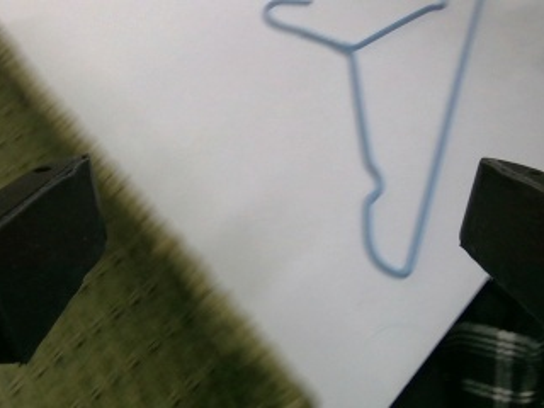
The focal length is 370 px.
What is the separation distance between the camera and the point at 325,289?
8.85 inches

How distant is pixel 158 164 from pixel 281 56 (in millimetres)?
157

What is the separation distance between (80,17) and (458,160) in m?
0.350

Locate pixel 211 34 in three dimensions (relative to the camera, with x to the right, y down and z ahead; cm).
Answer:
(-5.6, -15.6, 33.8)

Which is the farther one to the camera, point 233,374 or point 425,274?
point 425,274

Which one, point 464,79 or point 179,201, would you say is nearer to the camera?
point 179,201

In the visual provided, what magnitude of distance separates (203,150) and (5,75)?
16.8cm

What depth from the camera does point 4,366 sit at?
180 mm

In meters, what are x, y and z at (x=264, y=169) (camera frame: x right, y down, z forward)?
(-0.006, -0.025, 0.266)

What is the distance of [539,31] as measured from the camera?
40.8 cm

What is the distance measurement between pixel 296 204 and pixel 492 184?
0.175 m

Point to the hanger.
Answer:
[352,51]

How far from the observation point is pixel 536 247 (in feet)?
0.238

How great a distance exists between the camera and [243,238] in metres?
0.235

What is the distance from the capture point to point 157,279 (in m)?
0.212

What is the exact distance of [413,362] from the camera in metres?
0.210

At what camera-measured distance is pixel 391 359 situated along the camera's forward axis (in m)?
0.209
